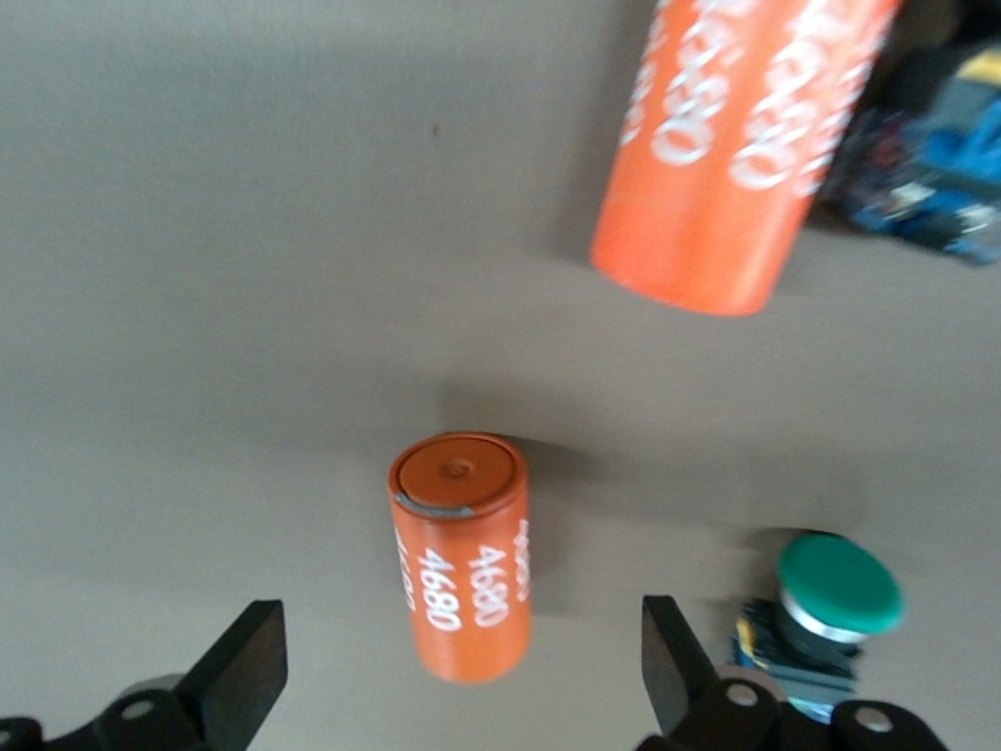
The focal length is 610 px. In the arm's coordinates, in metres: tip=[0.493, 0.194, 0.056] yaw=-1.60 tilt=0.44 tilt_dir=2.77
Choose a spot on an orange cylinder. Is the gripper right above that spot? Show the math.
Orange cylinder: at (462, 554)
Spot straight below the gripper: (485, 542)
Error right in the picture ≈ -0.007 m
Error up in the picture ≈ -0.004 m
Picture right, in the arm's axes = (cos(yaw), sin(yaw)) = (cos(-1.60), sin(-1.60)) = (-0.029, -1.000)
Picture up, in the arm's axes = (-sin(yaw), cos(yaw)) = (1.000, -0.029)
Move = error right × picture right + error up × picture up = -0.007 × (-0.029, -1.000) + (-0.004) × (1.000, -0.029) = (-0.004, 0.007) m
Target = tip + move = (0.493, 0.194) + (-0.004, 0.007) = (0.489, 0.201) m
Length of the move = √((-0.004)² + 0.007²) = 0.008 m
Lined up (within 0.02 m)? 0.008 < 0.02, so yes
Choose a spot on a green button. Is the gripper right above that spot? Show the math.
Green button: at (829, 601)
Spot straight below the gripper: (485, 542)
Error right in the picture ≈ 0.110 m
Error up in the picture ≈ -0.023 m
Picture right, in the arm's axes = (cos(yaw), sin(yaw)) = (cos(-1.60), sin(-1.60)) = (-0.029, -1.000)
Picture up, in the arm's axes = (-sin(yaw), cos(yaw)) = (1.000, -0.029)
Move = error right × picture right + error up × picture up = 0.110 × (-0.029, -1.000) + (-0.023) × (1.000, -0.029) = (-0.026, -0.109) m
Target = tip + move = (0.493, 0.194) + (-0.026, -0.109) = (0.467, 0.085) m
Length of the move = √((-0.026)² + (-0.109)²) = 0.112 m
Lined up (within 0.02 m)? 0.112 ≥ 0.02, so no
